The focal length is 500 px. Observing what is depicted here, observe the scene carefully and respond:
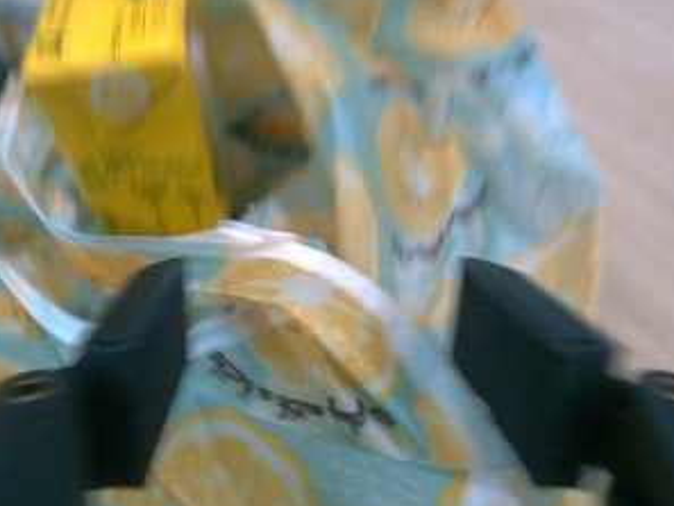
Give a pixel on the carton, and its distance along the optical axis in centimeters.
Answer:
(119, 114), 12.5 centimeters

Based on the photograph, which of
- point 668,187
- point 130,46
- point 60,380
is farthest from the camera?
point 668,187

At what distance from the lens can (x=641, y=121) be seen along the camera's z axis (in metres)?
0.277

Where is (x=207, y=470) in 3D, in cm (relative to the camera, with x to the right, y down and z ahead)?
(-4.1, 7.0, 15.3)

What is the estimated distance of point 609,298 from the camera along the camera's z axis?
211mm

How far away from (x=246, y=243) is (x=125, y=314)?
0.251ft

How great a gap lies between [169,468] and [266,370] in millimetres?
44

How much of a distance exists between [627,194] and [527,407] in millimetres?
203

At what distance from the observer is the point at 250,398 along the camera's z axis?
0.524 ft

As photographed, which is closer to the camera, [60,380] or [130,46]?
[60,380]

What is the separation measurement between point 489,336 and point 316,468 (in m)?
0.092

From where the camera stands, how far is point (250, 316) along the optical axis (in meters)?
0.151

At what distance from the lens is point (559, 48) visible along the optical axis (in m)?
0.314

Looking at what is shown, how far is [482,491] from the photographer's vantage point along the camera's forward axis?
6.10 inches

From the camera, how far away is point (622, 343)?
0.200 meters

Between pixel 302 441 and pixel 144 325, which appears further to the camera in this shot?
pixel 302 441

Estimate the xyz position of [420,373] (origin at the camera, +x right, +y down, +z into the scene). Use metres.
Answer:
(0.023, 0.034, 0.143)

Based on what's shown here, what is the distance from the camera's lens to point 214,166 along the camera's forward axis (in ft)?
0.512
